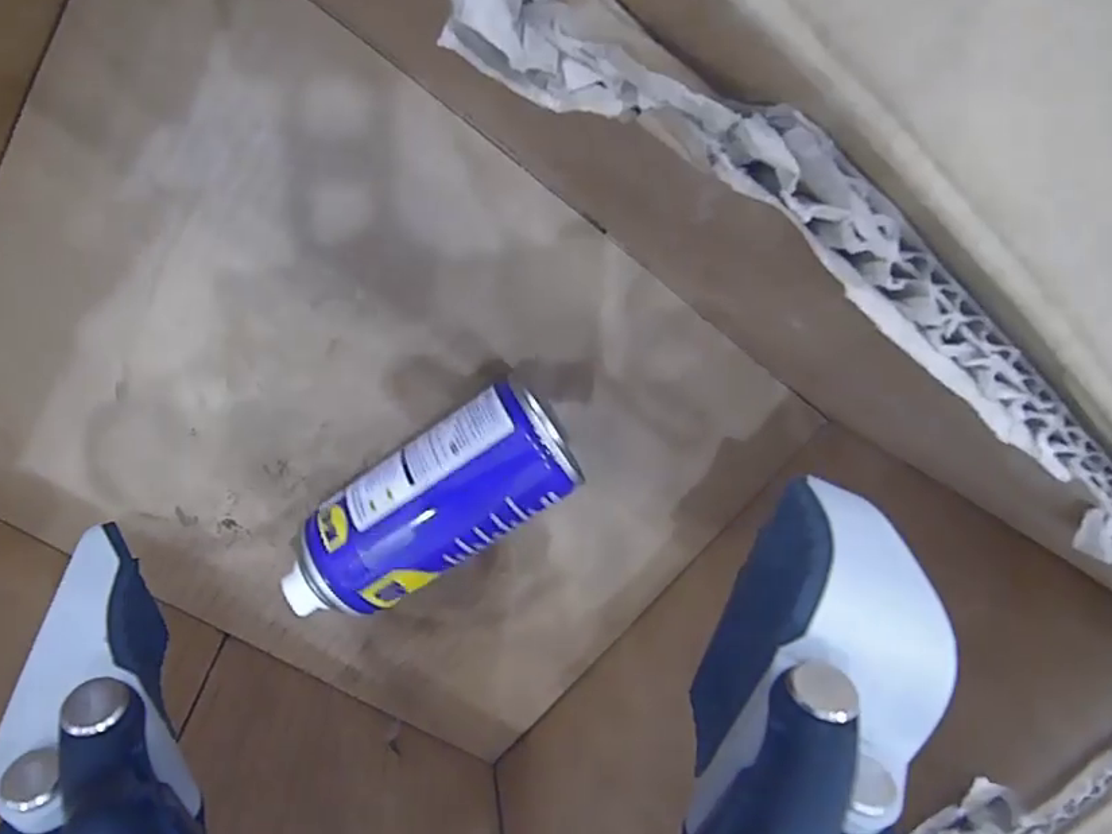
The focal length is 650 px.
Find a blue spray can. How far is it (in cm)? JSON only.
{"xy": [495, 461], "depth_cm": 21.5}
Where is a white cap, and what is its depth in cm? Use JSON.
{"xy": [297, 590], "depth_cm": 24.3}
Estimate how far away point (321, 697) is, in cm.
29.3
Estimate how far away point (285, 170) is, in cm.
21.4
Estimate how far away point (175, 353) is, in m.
0.237
